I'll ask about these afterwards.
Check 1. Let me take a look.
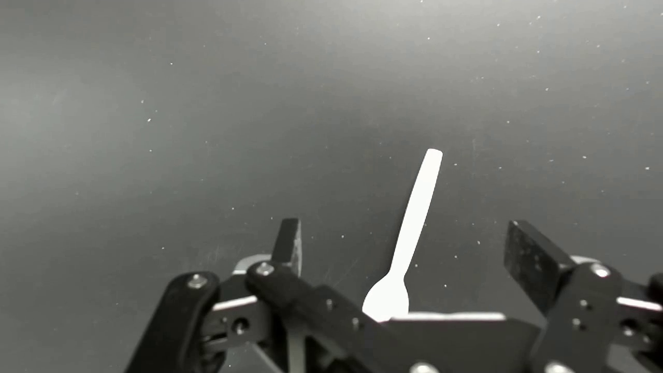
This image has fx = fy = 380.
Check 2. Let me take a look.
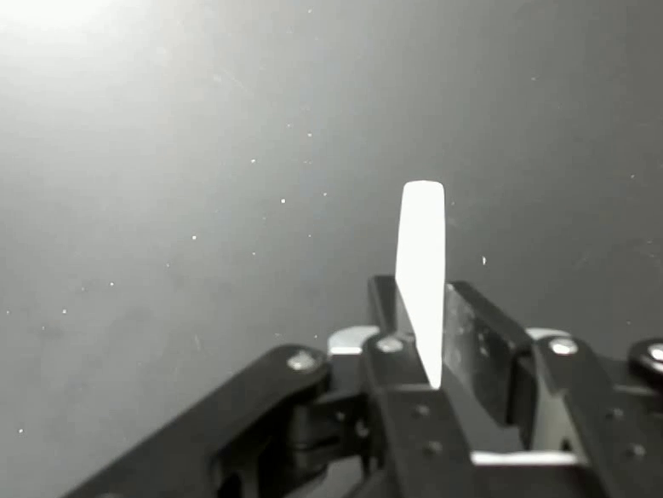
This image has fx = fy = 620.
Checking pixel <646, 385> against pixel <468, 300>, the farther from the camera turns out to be pixel <468, 300>.
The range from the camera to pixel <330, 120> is 38.8 cm.
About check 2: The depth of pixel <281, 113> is 38.5 cm.
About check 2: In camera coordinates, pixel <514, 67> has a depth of 41.2 cm.
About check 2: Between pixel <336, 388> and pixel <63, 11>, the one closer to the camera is pixel <336, 388>.
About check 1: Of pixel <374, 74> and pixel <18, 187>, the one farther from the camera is pixel <18, 187>.
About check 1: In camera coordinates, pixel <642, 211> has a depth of 24.8 cm.
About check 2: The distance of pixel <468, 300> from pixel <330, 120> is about 25.3 cm.
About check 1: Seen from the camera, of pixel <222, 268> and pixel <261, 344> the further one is pixel <222, 268>.
